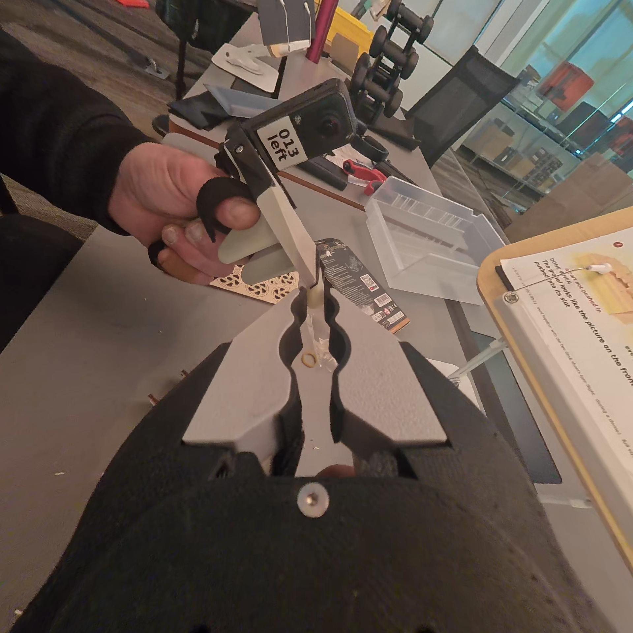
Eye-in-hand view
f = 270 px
**What is the direct line distance between the small pale peg at (314, 295) and the wooden-edged board at (565, 325)?
[A] 234.0 cm [B] 52.0 cm [C] 24.5 cm [D] 110.3 cm**
[C]

**What is the direct line distance between the black retail card at (363, 287) and the grey tabletop at (103, 342)?
[A] 66.1 cm [B] 33.0 cm [C] 8.2 cm [D] 16.4 cm**
[B]

**What is the direct line distance between the surface at (319, 122) and the surface at (209, 390)?
[A] 23.1 cm [B] 49.3 cm [C] 105.4 cm [D] 225.4 cm**
[A]

**What is the direct line distance between the surface at (127, 397) and the surface at (191, 319)?
[A] 19.6 cm [B] 9.7 cm [C] 4.8 cm [D] 2.3 cm**
[B]

**What is the direct line distance between the surface at (389, 124) and the surface at (296, 349)?
[A] 211.6 cm [B] 120.3 cm**
[B]

